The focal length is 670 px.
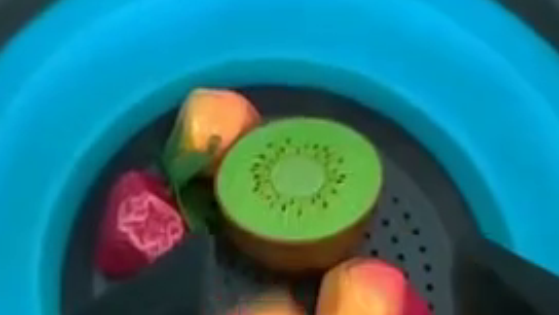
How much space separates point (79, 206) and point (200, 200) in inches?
1.49

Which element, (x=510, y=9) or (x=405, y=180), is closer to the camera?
(x=510, y=9)

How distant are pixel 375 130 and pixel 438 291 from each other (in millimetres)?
59

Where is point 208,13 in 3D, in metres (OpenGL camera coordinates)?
(-0.022, 0.045, -0.211)

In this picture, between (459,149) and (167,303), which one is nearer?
(167,303)

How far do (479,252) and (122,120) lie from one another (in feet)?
0.473

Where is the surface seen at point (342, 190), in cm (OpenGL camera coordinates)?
(1.9, -1.0, -20.1)

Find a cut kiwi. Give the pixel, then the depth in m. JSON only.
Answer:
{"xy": [296, 192], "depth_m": 0.200}

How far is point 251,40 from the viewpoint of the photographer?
0.725 feet

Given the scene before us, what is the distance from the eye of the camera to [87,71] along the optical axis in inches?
7.81

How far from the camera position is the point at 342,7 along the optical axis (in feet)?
0.699

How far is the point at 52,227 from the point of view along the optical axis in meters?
0.201

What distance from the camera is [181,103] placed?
22.5 centimetres

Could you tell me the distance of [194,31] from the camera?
0.213m

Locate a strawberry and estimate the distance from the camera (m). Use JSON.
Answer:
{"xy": [138, 225], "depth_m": 0.199}

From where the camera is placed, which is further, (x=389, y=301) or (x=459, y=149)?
(x=459, y=149)

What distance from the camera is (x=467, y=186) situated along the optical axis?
22.4 cm

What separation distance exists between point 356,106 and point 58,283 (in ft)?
0.375

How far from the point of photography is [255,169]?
20.3 centimetres
